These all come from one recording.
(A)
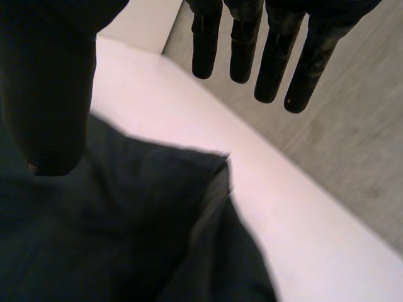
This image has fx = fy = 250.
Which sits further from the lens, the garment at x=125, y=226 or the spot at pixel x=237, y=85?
spot at pixel x=237, y=85

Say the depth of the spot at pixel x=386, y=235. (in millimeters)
527

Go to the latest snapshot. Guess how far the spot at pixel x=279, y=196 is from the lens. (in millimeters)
462

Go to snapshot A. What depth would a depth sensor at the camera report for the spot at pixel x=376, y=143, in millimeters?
524

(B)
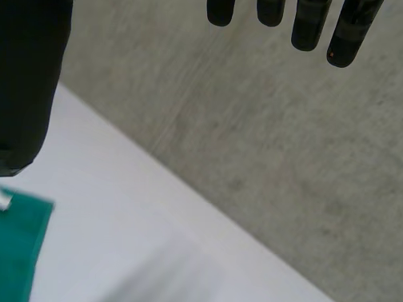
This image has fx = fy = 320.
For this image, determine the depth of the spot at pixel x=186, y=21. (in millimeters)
685

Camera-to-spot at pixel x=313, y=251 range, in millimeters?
647

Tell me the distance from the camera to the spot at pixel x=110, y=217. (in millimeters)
472

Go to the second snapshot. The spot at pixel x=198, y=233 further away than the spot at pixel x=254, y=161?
No.

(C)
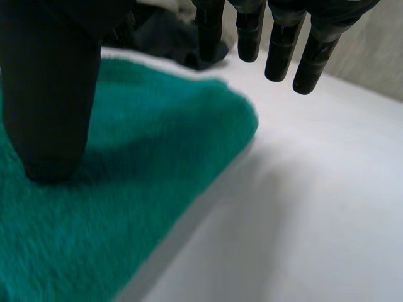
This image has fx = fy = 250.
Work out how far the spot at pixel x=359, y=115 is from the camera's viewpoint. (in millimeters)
379

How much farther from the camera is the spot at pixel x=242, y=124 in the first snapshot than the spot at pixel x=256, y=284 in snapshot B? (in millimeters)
162

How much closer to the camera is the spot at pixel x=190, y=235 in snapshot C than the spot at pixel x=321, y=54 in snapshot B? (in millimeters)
450

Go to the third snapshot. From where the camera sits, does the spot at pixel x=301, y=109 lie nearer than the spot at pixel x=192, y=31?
Yes.

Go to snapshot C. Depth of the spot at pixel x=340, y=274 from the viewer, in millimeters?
143

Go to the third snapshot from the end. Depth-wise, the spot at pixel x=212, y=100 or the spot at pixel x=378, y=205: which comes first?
spot at pixel x=378, y=205

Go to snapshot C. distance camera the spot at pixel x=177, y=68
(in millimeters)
392

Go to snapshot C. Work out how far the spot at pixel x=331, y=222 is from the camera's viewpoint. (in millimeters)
177

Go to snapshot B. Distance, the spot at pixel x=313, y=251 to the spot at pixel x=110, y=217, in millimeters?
418

